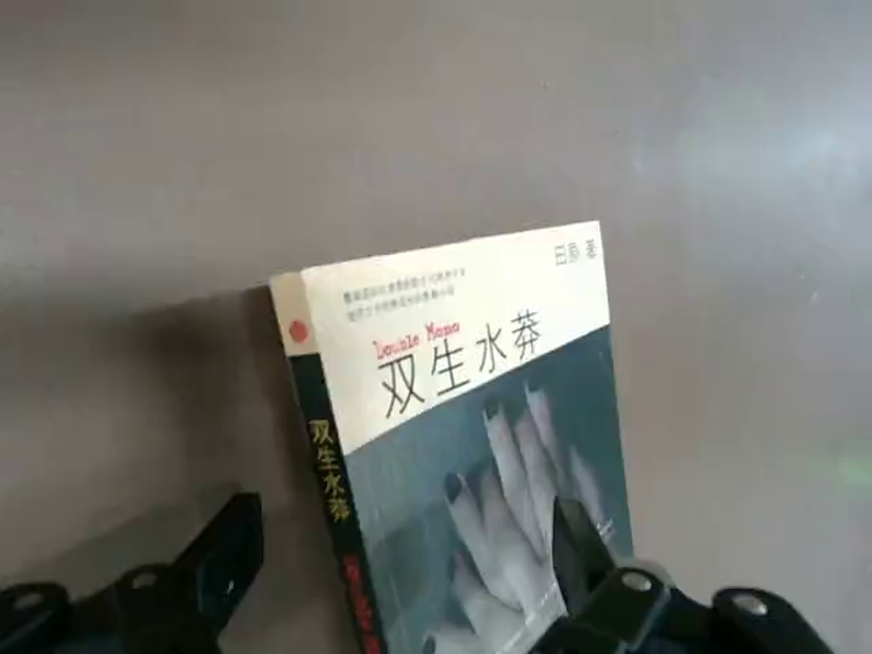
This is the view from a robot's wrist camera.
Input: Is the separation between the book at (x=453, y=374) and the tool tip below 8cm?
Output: yes
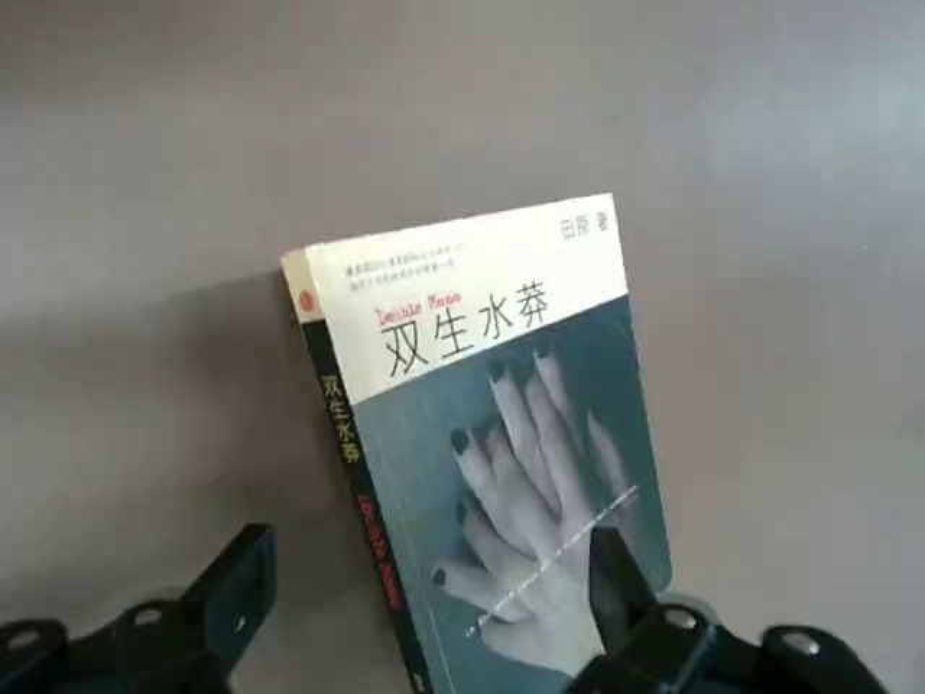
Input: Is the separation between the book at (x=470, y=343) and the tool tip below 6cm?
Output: no
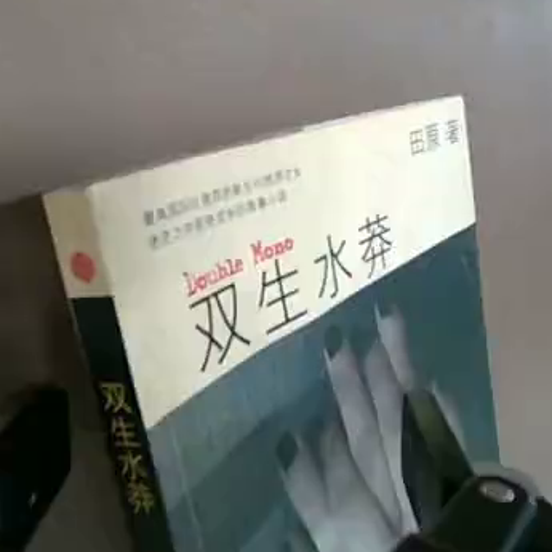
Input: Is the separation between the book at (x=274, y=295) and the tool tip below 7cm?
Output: yes
